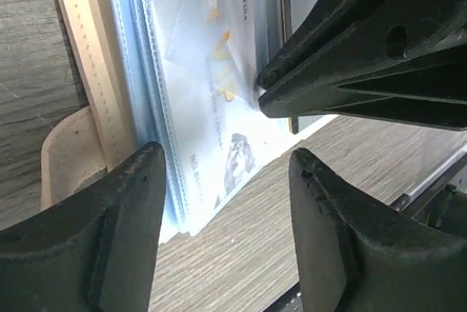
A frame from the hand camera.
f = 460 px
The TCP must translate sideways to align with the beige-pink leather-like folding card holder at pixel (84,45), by 4 cm to the left.
